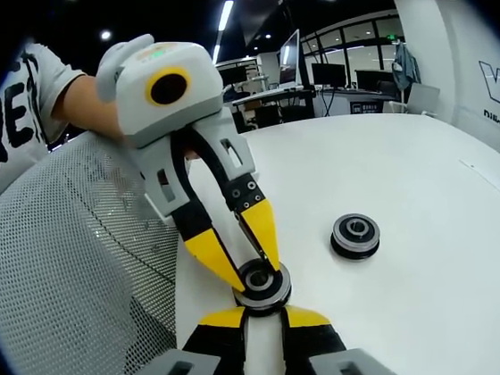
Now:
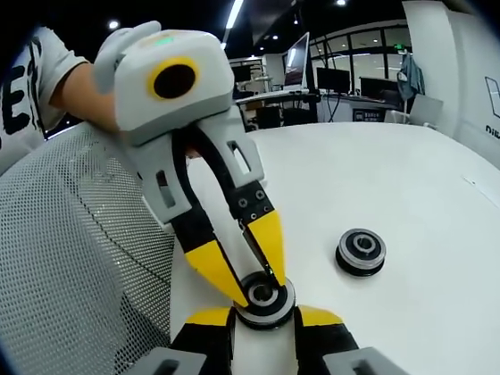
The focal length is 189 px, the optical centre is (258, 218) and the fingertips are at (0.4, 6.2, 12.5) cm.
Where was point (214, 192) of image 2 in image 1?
[214, 191]
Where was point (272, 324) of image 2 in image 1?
[268, 309]
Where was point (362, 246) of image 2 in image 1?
[356, 230]
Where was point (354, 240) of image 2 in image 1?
[348, 225]
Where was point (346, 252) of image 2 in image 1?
[340, 236]
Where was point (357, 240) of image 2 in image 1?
[350, 225]
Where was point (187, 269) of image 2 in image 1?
[189, 264]
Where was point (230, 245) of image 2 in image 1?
[230, 237]
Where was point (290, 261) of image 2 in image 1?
[284, 246]
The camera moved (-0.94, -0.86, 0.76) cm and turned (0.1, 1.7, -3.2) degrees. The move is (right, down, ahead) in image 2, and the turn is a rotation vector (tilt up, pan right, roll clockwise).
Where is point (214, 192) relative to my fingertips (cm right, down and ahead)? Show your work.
In image 1: (214, 191)
Lens distortion: small
Without the rotation = (214, 191) rotated by (-0.1, -1.7, 3.2) degrees = (210, 189)
Parallax in x = 210 − 214 = -4 px, too small to triangulate
Depth by eye ≈ 27.0 cm
Right of the camera = (x − centre x) × depth ÷ focal length = (214 − 258) × 27.0 ÷ 189 = -6.3 cm
Down from the camera = (y − centre y) × depth ÷ focal length = (192 − 218) × 27.0 ÷ 189 = -3.7 cm
From the fingertips = (right, down, depth) − fingertips = (-6.3, -3.7, 27.0) − (0.4, 6.2, 12.5) = (-6.7, -9.9, 14.5) cm
Would the fingertips close on that exact spot? no
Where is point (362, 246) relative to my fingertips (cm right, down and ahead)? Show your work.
In image 1: (356, 230)
Lens distortion: too large to triangulate
Depth by eye ≈ 13.6 cm
Right of the camera ≈ 8.4 cm
Down from the camera ≈ 2.3 cm
From the fingertips = (right, down, depth) − fingertips = (8.4, 2.3, 13.6) − (0.4, 6.2, 12.5) = (8.0, -3.9, 1.1) cm
Would the fingertips close on that exact spot? no
